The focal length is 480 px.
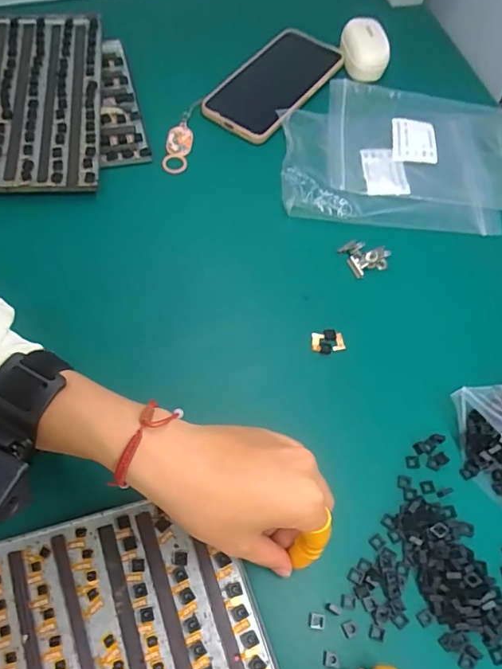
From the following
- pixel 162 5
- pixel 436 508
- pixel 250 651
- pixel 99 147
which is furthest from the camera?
pixel 162 5

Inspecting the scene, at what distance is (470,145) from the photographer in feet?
1.793

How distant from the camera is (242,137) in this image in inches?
20.51

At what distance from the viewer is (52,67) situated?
51.5cm

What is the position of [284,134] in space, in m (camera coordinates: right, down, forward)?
(0.027, -0.188, 0.524)

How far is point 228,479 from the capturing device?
0.245 m

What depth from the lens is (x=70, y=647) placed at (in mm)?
255

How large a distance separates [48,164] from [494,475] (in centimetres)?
44.7

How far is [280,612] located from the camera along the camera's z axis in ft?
0.952

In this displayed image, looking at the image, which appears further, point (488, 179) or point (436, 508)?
point (488, 179)

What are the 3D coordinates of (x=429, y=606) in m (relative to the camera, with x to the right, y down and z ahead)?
(0.114, 0.176, 0.302)

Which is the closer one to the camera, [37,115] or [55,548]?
[55,548]

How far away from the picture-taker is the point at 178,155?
493 millimetres

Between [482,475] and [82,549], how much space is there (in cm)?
28.7

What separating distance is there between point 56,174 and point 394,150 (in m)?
0.320

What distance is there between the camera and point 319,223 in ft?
1.555

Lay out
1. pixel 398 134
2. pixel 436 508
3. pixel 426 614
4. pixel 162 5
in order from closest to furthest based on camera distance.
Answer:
pixel 426 614 < pixel 436 508 < pixel 398 134 < pixel 162 5

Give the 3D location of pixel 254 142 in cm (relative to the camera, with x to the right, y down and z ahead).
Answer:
(-0.2, -18.1, 52.0)

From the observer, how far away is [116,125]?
499 mm

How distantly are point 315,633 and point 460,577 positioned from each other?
10.0 cm

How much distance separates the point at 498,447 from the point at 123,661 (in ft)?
0.979

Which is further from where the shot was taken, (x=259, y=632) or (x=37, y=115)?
(x=37, y=115)

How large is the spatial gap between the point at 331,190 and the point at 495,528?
315mm
